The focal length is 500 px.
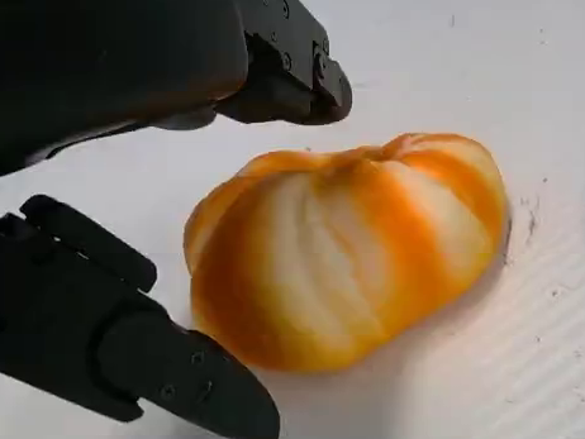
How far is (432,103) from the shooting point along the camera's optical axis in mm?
224

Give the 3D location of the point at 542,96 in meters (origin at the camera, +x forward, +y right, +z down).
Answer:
(0.196, 0.095, -0.047)

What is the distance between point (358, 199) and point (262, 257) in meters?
0.030

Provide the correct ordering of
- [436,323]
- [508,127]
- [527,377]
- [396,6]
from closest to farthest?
[527,377] < [436,323] < [508,127] < [396,6]

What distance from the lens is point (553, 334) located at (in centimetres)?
12.8

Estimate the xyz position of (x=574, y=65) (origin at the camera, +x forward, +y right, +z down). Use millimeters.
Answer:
(201, 110, -61)

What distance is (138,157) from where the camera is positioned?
0.333m

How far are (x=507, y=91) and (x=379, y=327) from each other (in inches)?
4.90

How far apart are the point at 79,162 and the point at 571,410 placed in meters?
0.363

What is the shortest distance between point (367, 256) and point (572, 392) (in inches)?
2.17

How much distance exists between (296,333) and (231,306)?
2.0cm

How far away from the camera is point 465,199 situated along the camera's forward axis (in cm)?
14.1

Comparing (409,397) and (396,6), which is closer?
(409,397)

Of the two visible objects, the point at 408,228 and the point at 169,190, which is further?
the point at 169,190

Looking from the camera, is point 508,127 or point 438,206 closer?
point 438,206

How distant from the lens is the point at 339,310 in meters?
0.134

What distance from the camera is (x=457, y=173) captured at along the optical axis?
0.143 metres

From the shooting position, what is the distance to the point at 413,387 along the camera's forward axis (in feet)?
0.437

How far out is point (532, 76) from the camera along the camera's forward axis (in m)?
0.207

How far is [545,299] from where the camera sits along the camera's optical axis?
0.136 m

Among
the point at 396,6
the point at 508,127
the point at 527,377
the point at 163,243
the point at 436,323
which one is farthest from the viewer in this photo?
the point at 396,6

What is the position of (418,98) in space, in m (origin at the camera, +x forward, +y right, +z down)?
(0.231, 0.057, -0.056)
